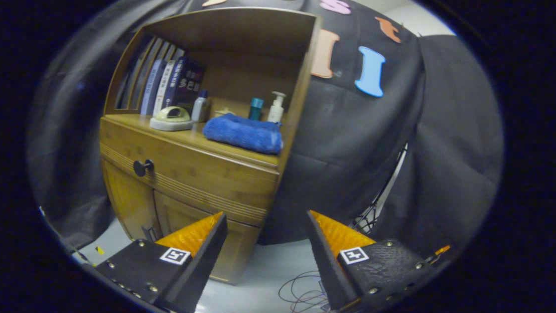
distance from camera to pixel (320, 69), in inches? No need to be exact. Somewhere near 24 in.
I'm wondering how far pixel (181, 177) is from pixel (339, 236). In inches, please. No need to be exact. I'd say 12 in.
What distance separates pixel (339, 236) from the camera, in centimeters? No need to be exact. It's about 10 cm away.
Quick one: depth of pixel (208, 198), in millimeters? Estimated at 298 mm.
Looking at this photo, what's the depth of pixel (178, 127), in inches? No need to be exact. The camera is 13 in from pixel (178, 127).
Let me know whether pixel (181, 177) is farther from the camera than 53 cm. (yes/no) no
